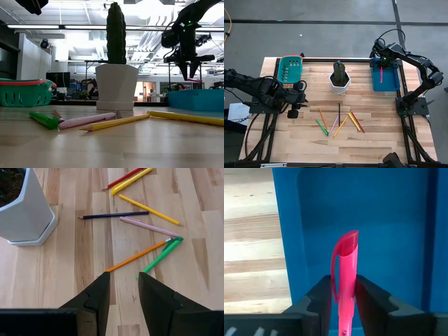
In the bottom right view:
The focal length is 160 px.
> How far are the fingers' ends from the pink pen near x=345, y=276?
From the end effector fingertips to the pink pen near x=345, y=276 it is 1.4 centimeters.
